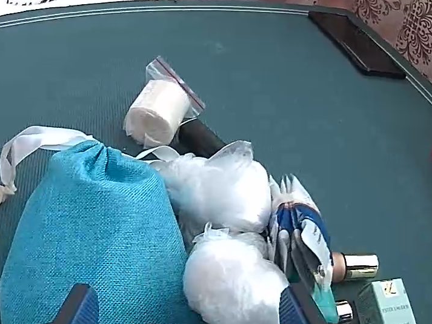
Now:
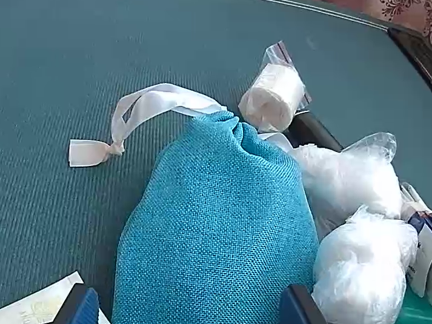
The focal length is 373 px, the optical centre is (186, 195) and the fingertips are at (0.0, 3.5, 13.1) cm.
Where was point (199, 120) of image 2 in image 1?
[58, 155]
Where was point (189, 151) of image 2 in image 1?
[46, 186]
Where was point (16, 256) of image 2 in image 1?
out of view
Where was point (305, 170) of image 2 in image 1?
[170, 183]
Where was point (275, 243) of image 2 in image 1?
[124, 258]
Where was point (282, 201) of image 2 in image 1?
[129, 219]
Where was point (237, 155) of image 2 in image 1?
[80, 184]
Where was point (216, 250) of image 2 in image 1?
[67, 272]
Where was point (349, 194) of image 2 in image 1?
[210, 203]
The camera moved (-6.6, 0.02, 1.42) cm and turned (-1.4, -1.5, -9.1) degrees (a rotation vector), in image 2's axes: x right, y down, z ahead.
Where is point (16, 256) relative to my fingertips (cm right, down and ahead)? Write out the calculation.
Same point in image 1: out of view, so can't triangulate
Depth ≈ 17.3 cm
Right of the camera ≈ -8.6 cm
Down from the camera ≈ 3.1 cm
From the fingertips = (right, down, depth) - fingertips = (-8.6, 3.1, 17.3) - (0.0, 3.5, 13.1) = (-8.6, -0.4, 4.2) cm
Between the fingers? no
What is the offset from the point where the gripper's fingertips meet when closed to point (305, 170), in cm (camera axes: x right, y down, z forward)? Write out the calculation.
Same point in image 1: (170, 183)
Lens distortion: small
Corrected for the turn = (170, 183) rotated by (1.4, 1.5, 9.1) degrees = (183, 172)
Disparity in x = 183 - 305 = -122 px
Pixels from centre = 183 - 186 = -3 px
Depth = (focal length × move right - pixels from centre × move ahead) / disparity = (373 × (-6.6) - (-3) × 1.42) / (-122) = (-2461.8 - (-4.26)) / (-122) = -2457.54 / (-122) = 20.1 cm
Right of the camera ≈ 6.7 cm
Down from the camera ≈ -1.4 cm
From the fingertips = (right, down, depth) - fingertips = (6.7, -1.4, 20.1) - (0.0, 3.5, 13.1) = (6.7, -4.9, 7.0) cm
Between the fingers? no
